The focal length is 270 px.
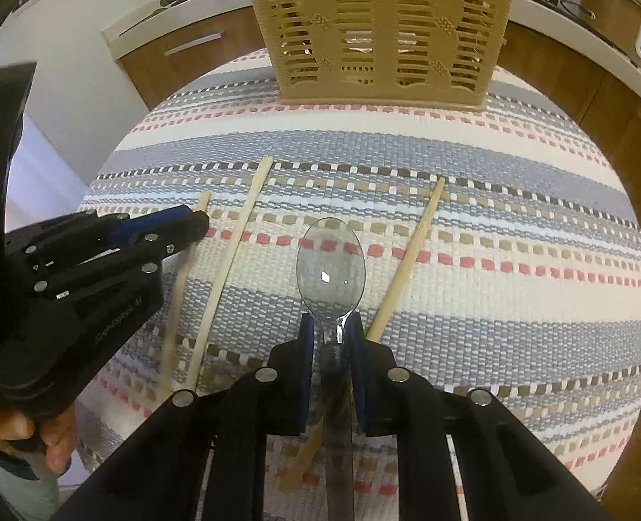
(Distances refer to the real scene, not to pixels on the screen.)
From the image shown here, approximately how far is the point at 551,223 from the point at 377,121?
0.500 ft

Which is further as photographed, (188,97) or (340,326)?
(188,97)

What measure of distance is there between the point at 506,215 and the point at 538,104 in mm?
182

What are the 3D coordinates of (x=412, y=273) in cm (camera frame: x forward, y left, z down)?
(13.9, -4.9, 0.7)

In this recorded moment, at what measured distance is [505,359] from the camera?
0.112 meters

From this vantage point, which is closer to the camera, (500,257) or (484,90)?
(500,257)

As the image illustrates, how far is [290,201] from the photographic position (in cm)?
16.7

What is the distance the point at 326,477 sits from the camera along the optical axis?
9.7 cm

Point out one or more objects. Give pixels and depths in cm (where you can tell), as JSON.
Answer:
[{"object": "clear plastic spoon", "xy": [331, 263]}, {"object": "tan slotted utensil basket", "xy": [377, 38], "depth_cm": 14.1}]

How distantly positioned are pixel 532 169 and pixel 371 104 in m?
0.143

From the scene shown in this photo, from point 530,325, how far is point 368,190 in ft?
0.421

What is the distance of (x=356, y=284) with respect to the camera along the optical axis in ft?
0.444

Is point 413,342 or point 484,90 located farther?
point 484,90

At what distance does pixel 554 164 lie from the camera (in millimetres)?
154

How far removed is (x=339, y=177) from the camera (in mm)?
170

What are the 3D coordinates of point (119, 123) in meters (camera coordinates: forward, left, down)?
(0.436, 0.466, -0.311)

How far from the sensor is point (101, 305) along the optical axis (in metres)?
0.070

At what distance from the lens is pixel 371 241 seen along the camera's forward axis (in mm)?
149
